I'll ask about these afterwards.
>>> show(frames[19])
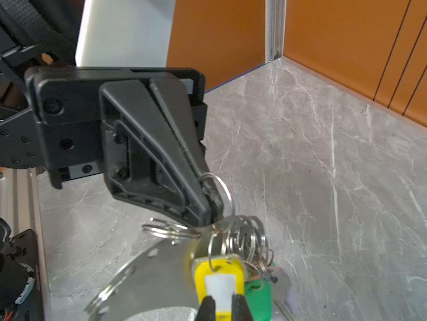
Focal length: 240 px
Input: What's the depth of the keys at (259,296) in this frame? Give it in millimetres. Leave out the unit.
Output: 112
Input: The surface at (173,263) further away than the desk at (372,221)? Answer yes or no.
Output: No
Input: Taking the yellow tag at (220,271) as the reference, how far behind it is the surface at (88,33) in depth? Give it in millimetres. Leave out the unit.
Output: 28
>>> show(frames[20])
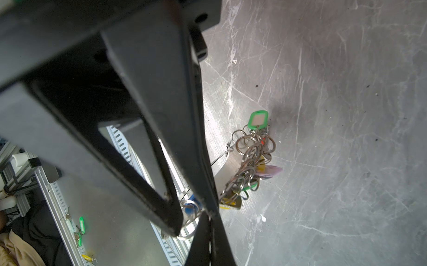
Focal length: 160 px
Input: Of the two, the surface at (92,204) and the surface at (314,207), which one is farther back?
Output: surface at (92,204)
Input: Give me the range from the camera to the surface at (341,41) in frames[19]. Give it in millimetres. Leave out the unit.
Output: 595
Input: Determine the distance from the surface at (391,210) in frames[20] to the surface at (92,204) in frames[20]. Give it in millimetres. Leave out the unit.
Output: 629
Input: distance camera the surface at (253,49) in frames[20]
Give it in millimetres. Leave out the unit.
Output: 234
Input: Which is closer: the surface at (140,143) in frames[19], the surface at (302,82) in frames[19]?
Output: surface at (140,143) in frames[19]
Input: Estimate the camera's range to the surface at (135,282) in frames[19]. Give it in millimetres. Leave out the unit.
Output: 89
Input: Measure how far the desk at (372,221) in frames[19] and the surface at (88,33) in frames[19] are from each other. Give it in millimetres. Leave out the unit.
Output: 421
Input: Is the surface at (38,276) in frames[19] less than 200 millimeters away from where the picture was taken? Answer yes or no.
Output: No
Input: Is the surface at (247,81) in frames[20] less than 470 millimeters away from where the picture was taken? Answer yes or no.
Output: Yes
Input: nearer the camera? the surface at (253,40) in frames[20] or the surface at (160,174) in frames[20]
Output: surface at (160,174) in frames[20]
